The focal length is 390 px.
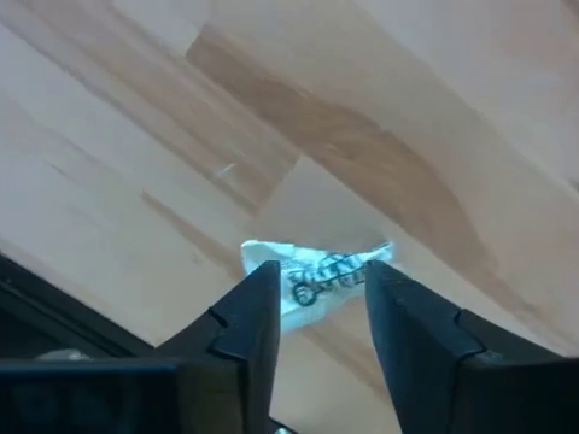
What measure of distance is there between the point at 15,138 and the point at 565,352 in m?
0.213

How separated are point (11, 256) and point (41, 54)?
74mm

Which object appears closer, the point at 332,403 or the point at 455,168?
the point at 455,168

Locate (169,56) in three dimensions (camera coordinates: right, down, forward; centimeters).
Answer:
(-3.6, -4.9, 11.9)

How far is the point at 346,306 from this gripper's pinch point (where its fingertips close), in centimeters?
4.1

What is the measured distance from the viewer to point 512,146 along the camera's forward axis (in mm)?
124

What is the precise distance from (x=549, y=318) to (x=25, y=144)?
19.6 cm

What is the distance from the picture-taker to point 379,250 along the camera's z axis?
0.454 feet

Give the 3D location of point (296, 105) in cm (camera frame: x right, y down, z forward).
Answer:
(0.2, -3.5, 12.3)

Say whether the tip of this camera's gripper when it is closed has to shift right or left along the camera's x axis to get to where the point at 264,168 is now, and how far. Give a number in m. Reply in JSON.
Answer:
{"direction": "left", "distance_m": 0.020}

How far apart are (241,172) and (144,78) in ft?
0.137

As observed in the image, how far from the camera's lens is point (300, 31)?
0.379 ft

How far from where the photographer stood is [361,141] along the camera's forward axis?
0.126 metres

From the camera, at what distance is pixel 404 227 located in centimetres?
13.5

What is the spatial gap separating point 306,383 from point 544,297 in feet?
0.317

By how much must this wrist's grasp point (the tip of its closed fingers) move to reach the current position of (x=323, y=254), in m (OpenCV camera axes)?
(0.000, -0.005, 0.030)

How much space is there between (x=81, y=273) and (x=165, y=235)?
37mm

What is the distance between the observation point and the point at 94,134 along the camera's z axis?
0.129 metres

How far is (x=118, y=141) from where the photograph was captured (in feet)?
0.423

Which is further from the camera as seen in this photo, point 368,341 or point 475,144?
point 368,341

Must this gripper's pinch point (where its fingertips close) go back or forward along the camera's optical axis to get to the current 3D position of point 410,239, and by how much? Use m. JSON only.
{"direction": "forward", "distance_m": 0.027}

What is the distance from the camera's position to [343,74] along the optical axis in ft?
0.391

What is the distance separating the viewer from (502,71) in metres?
0.117

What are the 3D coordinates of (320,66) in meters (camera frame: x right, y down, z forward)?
(0.009, -0.046, 0.119)

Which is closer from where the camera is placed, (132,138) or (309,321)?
(132,138)
